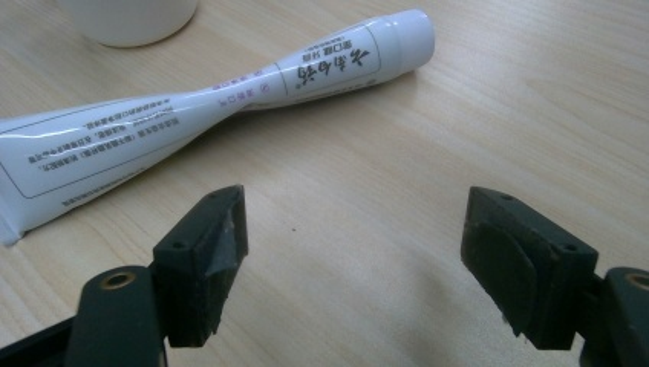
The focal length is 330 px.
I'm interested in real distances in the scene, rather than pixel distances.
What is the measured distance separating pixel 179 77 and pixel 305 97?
0.251ft

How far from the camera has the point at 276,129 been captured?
0.514 ft

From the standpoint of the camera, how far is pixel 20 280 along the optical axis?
12.4cm

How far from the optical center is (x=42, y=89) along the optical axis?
0.17 metres

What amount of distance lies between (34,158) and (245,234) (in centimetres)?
9.0

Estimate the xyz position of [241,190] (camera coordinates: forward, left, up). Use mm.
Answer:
(92, 23, -2)

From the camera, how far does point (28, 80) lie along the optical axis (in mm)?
178

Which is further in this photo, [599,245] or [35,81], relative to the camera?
[35,81]

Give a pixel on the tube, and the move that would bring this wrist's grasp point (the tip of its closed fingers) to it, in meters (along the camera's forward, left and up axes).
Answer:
(199, 107), offset (0.015, 0.056, 0.036)

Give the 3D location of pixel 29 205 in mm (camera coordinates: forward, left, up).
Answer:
(124, 111, -8)

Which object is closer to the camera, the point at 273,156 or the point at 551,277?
the point at 551,277

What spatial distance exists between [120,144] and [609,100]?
221mm

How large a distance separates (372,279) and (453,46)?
0.14 meters

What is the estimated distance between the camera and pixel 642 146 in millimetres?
148

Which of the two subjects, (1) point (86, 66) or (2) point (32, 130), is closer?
(2) point (32, 130)

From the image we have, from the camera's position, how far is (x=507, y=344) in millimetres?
110

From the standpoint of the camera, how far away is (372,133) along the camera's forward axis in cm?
15.4

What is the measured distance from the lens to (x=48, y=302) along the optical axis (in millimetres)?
120
